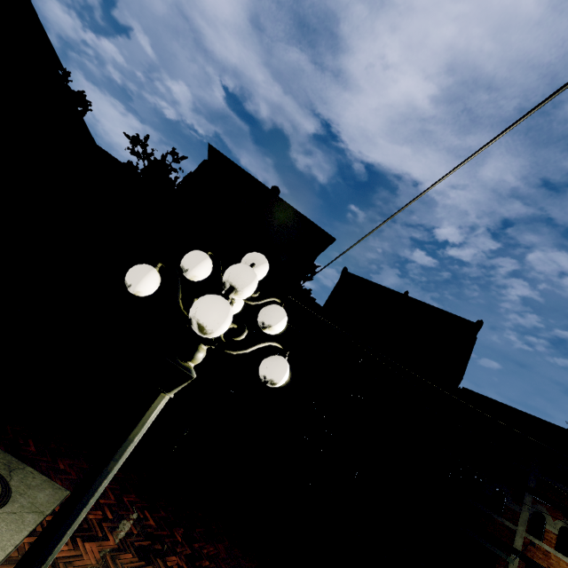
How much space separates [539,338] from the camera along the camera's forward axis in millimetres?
74938

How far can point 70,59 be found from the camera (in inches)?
3068

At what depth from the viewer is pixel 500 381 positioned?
75625 mm

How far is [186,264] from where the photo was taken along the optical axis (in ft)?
7.31

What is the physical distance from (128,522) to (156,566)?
90 centimetres

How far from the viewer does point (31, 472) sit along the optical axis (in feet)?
14.7

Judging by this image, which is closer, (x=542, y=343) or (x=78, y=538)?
(x=78, y=538)

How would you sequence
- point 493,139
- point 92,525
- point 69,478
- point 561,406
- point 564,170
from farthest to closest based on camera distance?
point 564,170, point 561,406, point 69,478, point 92,525, point 493,139

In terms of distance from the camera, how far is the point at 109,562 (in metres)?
3.90

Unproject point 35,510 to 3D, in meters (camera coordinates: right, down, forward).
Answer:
(-3.41, 3.11, 3.90)

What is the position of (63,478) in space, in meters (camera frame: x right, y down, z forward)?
(-3.75, 3.31, 4.83)

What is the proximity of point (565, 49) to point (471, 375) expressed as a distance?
87.4 meters

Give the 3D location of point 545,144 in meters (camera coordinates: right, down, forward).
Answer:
(70.86, -37.90, 77.00)

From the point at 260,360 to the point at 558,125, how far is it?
104866 mm

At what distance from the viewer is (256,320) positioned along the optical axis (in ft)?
46.5

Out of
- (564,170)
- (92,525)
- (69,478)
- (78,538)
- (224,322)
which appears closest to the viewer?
(224,322)

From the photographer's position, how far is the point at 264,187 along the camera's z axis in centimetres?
2131

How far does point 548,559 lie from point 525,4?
11491cm

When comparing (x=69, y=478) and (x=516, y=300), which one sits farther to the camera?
(x=516, y=300)

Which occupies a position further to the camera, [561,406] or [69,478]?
[561,406]

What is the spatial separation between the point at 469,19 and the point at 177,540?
386ft

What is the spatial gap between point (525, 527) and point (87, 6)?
124 meters

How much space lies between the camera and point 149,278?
2.13 m
